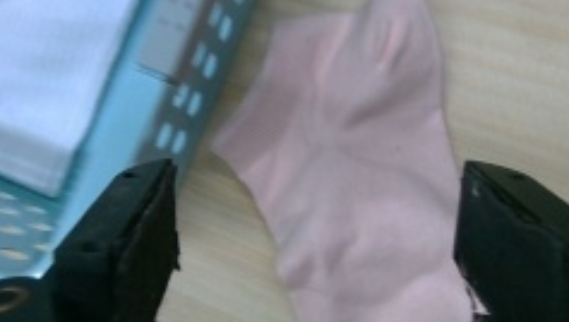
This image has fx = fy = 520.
[request] I'm wondering how far the spot at <541, 236> is from the spot at <260, 80>. (in cm)
[reply] 14.9 cm
[request] I'm wondering how far the spot at <13, 231> is from the spot at <106, 94>. (in cm)
[reply] 7.2 cm
[request] I'm wondering how far the spot at <272, 239> is from the spot at <284, 200>. (in cm)
[reply] 1.6 cm
[request] Which is the closer of the two, the spot at <106, 94> or the spot at <541, 236>?
[reply] the spot at <541, 236>
[request] Who is nearer to the camera, the spot at <13, 231> or the spot at <284, 200>?
[reply] the spot at <13, 231>
[request] does the spot at <61, 154> sit further than 9.9 cm away from the lens
[reply] yes
